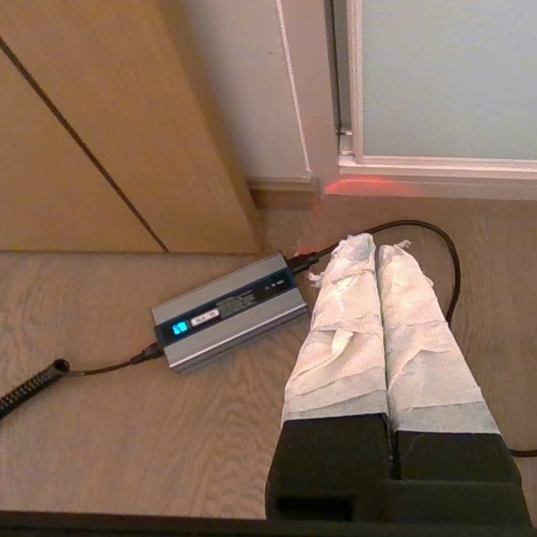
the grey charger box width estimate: 110 millimeters
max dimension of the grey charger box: 222 millimeters
